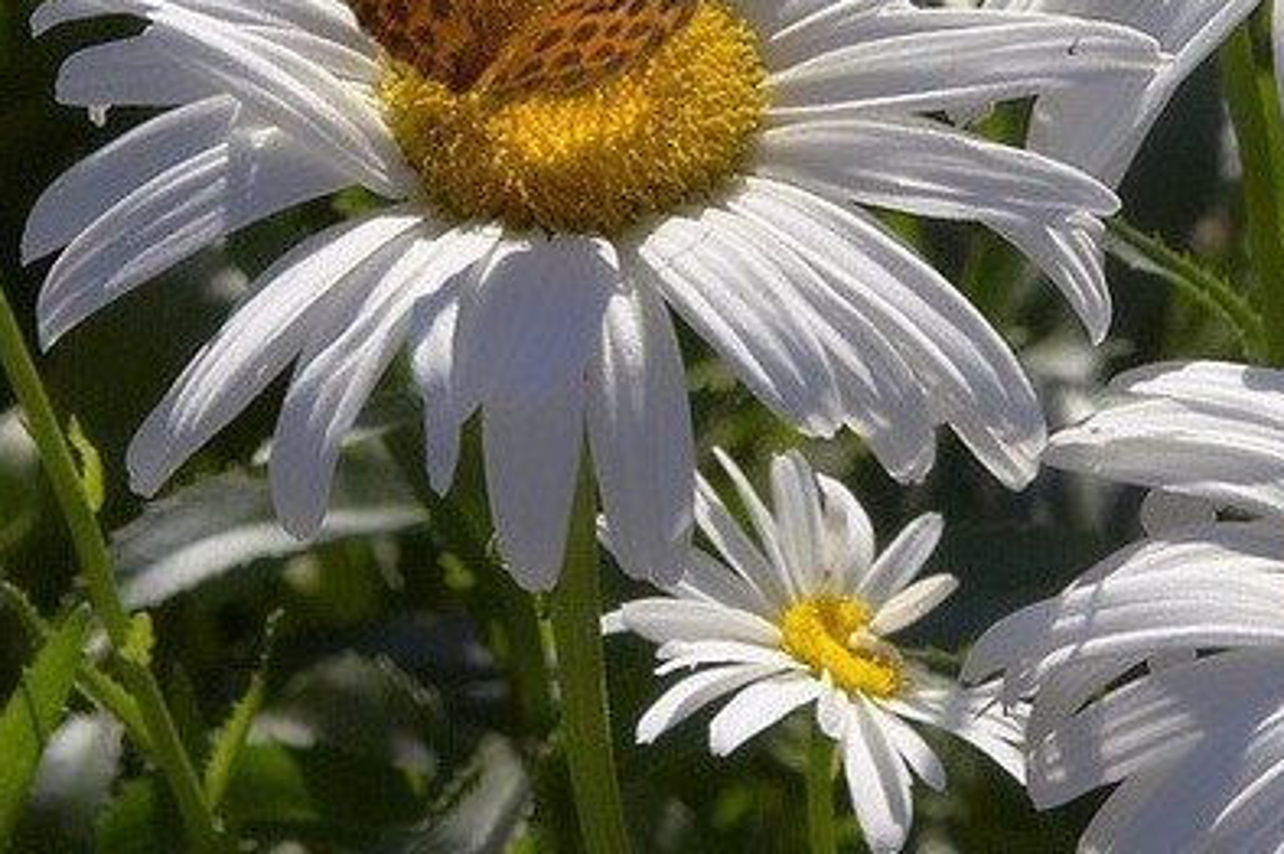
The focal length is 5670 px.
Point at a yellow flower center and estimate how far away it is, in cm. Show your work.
Position in the image: (591, 135)
Opposite edges: (415, 167), (764, 99)
Span in the image = √((764 − 415)² + (167 − 99)²) = 356 px
Physical span ≈ 3.2 cm
Distance from the camera = focal length × physical span / span in the image = 5670 × 3.2 / 356 = 51.0 cm
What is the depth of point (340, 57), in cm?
51.9
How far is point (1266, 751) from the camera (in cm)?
50.2
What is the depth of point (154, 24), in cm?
50.1
